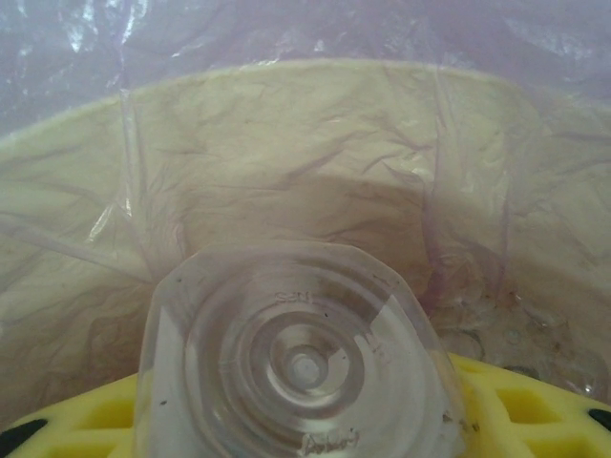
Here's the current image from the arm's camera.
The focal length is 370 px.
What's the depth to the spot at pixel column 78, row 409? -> 0.069 meters
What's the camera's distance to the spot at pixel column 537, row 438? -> 0.057 meters
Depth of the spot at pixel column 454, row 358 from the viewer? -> 0.086 meters
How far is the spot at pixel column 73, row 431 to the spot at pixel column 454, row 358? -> 0.078 meters
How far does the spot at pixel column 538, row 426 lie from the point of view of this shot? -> 0.060 meters
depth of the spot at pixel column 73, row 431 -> 0.062 meters
